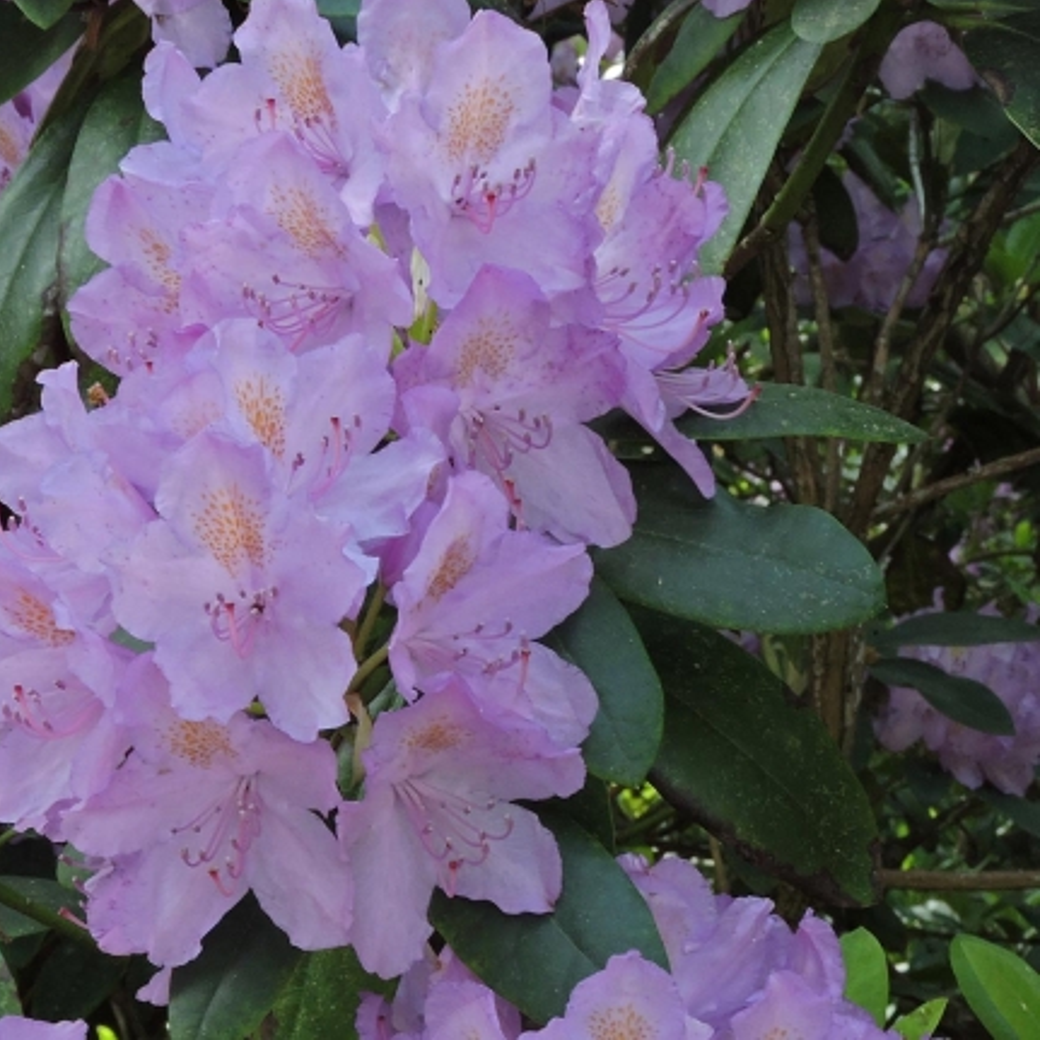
Prompt: Tell me the width of the purple flower at pixel 211,831 in the real world. Give it in mm. Roughly is fine.
Response: 59 millimetres

Prompt: If I'm looking through this camera, how far away is the dark green leaf at pixel 10,278? Give it in mm. Roughly is fine.
Response: 764 millimetres

Prompt: How far away from the viewer does the purple flower at pixel 211,831 sit? Give it in mm. Roughly is fine.
Response: 599 millimetres

Prompt: how far is the purple flower at pixel 211,831 from the dark green leaf at pixel 10,278 in real life
Give it in mm. Roughly is fine.
Response: 223 millimetres

